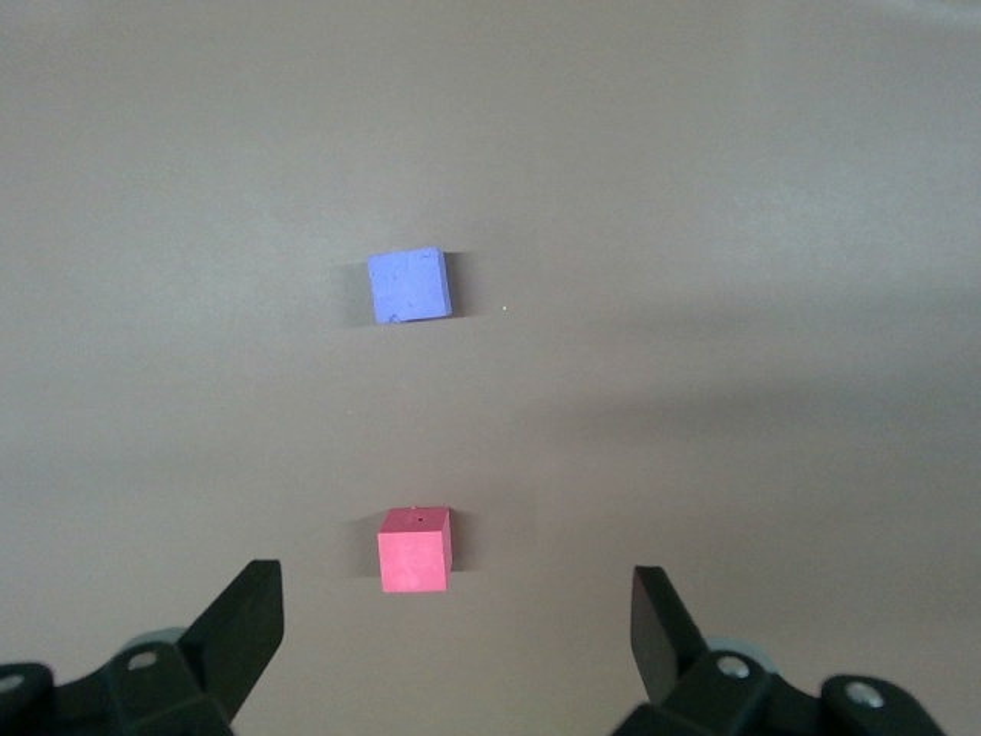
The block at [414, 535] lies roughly 39.3cm from the fingertips.
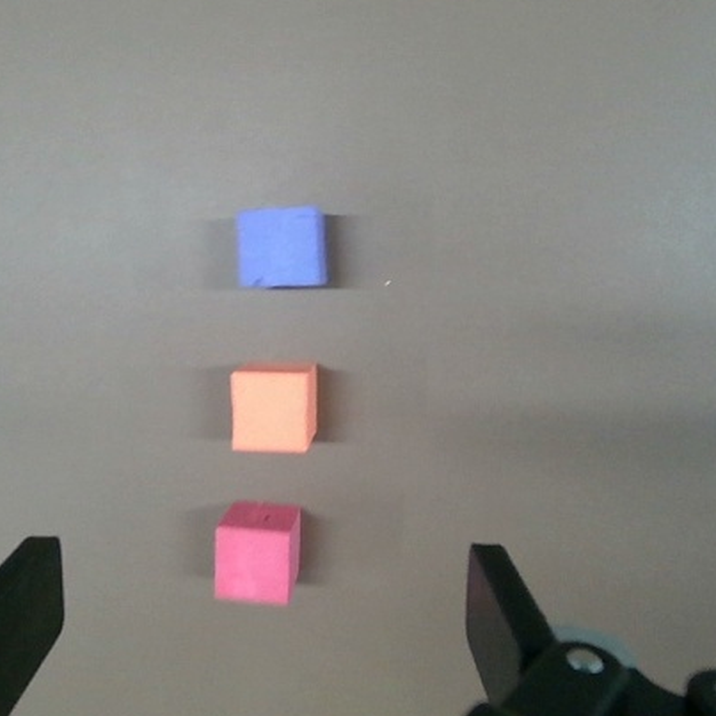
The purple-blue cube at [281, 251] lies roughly 37.8cm from the fingertips.
